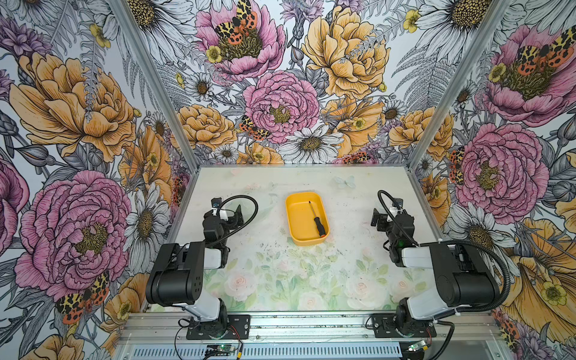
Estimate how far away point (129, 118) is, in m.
0.781
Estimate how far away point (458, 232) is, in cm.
93.7
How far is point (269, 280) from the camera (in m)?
0.857
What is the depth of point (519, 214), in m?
0.686
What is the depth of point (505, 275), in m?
0.430
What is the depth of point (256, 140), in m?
1.156
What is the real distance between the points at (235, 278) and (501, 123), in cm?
106.2
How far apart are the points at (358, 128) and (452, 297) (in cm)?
81.6
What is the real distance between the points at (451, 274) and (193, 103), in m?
1.082
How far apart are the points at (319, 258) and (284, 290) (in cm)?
18.4
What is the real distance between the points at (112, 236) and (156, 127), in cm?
46.2
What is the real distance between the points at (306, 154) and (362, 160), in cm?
32.1
